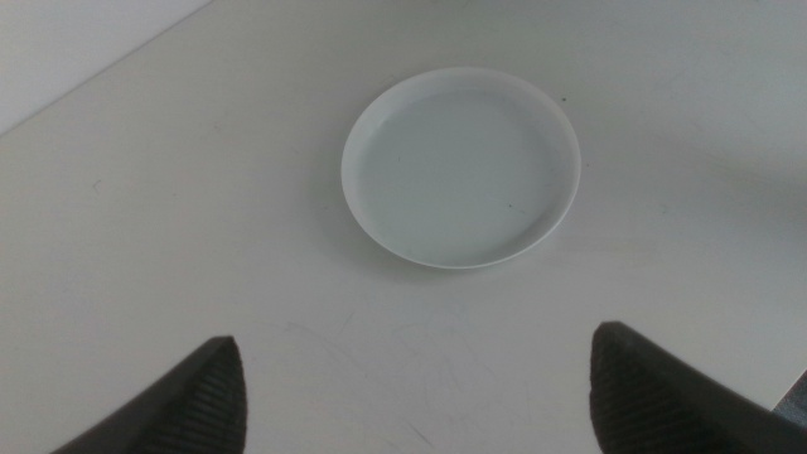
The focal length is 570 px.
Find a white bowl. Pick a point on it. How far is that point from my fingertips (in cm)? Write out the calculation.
Where the fingertips would meet: at (427, 367), depth ≈ 11.9 cm
White bowl: at (460, 158), depth ≈ 48.1 cm
Ahead = object depth - fingertip depth = 48.1 - 11.9 = 36.2 cm
Right of the fingertips ≈ 3.9 cm
Down from the fingertips ≈ -8.9 cm
Distance = sqrt(ahead^2 + right^2 + down^2) = sqrt(36.2^2 + 3.9^2 + (-8.9)^2) = 37.5 cm
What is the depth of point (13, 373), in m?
0.434
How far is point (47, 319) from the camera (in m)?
0.453
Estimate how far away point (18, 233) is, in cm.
49.7
